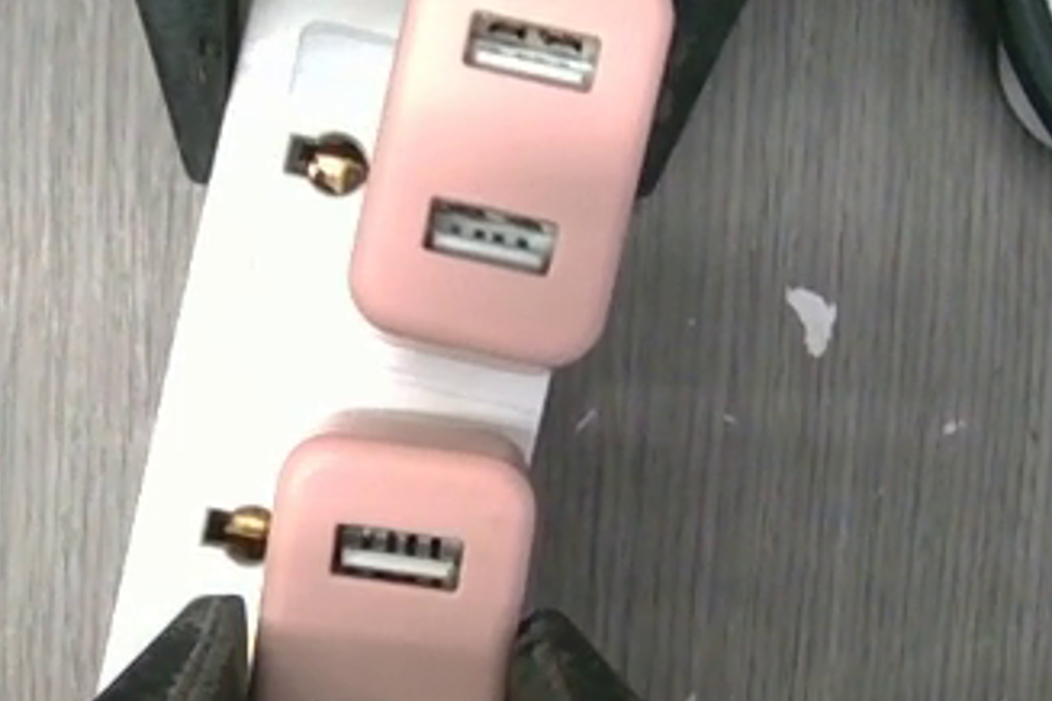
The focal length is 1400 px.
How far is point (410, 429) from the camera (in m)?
0.142
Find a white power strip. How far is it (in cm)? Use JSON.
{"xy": [278, 355], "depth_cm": 17.5}
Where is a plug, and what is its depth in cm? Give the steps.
Position in the image: (390, 602)
Opposite edges: (260, 609), (508, 645)
Size in pixels = √((508 - 260)² + (645 - 609)²) = 251 px
Physical size ≈ 2.4 cm
Distance from the camera = focal length × physical size / size in pixels = 1400 × 2.4 / 251 = 13.4 cm
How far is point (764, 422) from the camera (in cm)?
21.2
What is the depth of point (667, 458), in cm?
21.2
